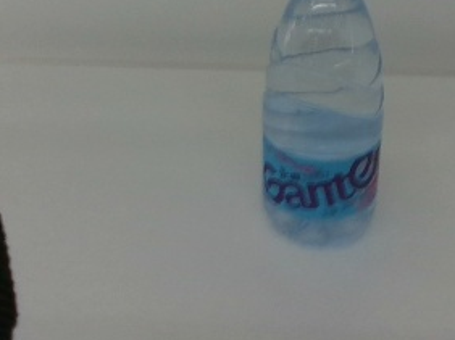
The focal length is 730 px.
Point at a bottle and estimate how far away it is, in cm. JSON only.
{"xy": [325, 86], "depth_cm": 34.9}
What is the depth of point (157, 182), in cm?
45.9
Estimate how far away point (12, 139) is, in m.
0.509
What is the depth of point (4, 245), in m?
0.122
